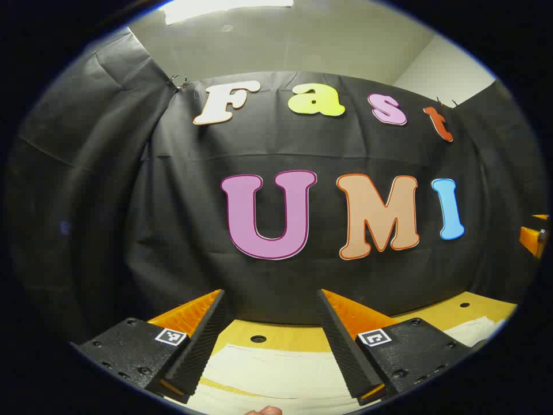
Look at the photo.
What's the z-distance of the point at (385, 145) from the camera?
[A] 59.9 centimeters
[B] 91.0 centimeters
[A]
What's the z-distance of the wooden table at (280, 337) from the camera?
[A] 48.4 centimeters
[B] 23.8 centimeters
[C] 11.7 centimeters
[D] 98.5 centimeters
[A]
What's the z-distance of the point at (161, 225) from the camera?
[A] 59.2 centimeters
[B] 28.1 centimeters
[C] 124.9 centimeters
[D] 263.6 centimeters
[A]
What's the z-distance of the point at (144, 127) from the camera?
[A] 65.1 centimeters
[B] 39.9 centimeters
[A]
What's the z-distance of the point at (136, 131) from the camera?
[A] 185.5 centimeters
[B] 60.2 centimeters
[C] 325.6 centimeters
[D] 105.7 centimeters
[B]
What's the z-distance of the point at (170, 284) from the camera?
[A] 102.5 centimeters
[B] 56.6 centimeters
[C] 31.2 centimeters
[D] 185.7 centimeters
[B]
